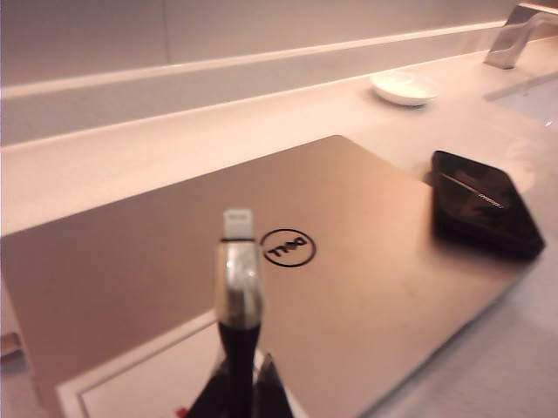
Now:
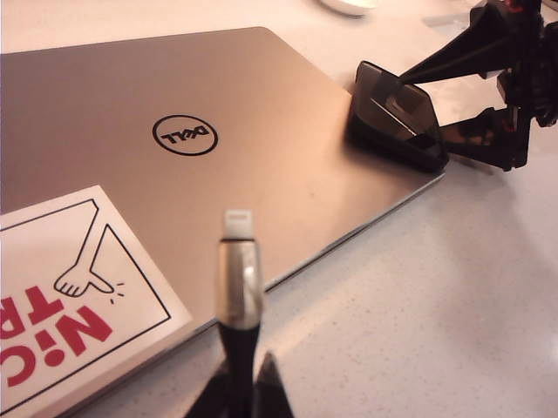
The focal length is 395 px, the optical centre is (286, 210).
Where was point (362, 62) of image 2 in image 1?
[435, 152]
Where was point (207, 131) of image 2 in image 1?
[305, 241]
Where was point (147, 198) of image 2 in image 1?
[264, 312]
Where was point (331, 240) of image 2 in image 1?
[439, 342]
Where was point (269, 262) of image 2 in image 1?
[383, 370]
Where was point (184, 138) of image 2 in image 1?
[286, 250]
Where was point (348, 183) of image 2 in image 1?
[444, 278]
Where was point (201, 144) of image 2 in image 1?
[302, 255]
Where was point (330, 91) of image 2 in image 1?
[409, 186]
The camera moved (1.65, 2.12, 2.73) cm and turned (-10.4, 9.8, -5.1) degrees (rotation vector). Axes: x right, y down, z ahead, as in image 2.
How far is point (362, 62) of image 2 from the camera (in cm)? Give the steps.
Match in image 1: (435, 152)
Lens distortion: small
With the camera's turn undone = (435, 152) rotated by (10.4, -9.8, 5.1) degrees = (374, 91)
Shift in y = 91 - 62 = 29 px
Pixels from centre = 91 - 210 = -119 px
Depth = (focal length × move down - pixels from centre × move ahead) / shift = (395 × 2.12 - (-119) × 2.73) / 29 = (837.4 - (-324.87)) / 29 = 1162.27 / 29 = 40.1 cm
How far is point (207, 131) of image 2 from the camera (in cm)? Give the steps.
Match in image 1: (305, 241)
Lens distortion: small
With the camera's turn undone = (305, 241) rotated by (10.4, -9.8, 5.1) degrees = (237, 168)
Shift in y = 168 - 131 = 37 px
Pixels from centre = 168 - 210 = -42 px
Depth = (focal length × move down - pixels from centre × move ahead) / shift = (395 × 2.12 - (-42) × 2.73) / 37 = (837.4 - (-114.66)) / 37 = 952.06 / 37 = 25.7 cm
